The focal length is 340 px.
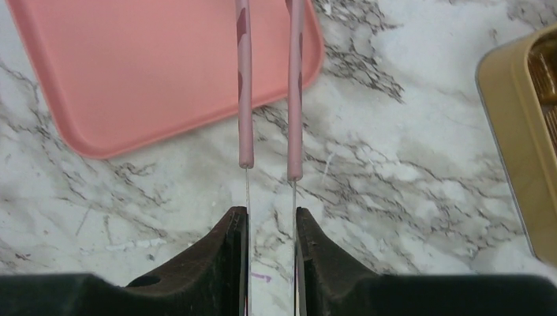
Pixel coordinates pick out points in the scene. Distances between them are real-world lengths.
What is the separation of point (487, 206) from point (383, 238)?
86 mm

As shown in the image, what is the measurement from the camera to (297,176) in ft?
0.449

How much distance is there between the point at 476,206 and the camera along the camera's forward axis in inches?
10.67

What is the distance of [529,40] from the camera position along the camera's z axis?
20.6cm

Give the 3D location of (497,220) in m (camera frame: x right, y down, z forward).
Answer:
(0.177, 0.051, 0.271)

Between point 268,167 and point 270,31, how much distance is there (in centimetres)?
10.6

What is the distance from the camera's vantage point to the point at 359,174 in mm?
276

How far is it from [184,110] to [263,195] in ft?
0.306

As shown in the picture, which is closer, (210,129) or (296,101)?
(296,101)

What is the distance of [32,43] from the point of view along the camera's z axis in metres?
0.276

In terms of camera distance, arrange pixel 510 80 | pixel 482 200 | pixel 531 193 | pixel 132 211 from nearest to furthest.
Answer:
1. pixel 510 80
2. pixel 531 193
3. pixel 482 200
4. pixel 132 211

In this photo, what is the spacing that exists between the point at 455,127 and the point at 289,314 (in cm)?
20.7

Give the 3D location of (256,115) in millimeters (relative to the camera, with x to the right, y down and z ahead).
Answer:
(-18, -34, 277)

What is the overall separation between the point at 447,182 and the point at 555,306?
263 millimetres

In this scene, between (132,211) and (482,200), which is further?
(132,211)

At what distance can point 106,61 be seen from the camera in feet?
0.917

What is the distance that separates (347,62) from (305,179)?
0.098 m

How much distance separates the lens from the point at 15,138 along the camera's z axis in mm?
293

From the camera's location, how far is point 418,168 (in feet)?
0.891

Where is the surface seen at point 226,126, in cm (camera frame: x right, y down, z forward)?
(-4.2, -2.5, 28.0)

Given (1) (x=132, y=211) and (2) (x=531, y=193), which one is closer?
(2) (x=531, y=193)

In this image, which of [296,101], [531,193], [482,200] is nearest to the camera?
[296,101]

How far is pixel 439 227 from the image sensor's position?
0.900 ft
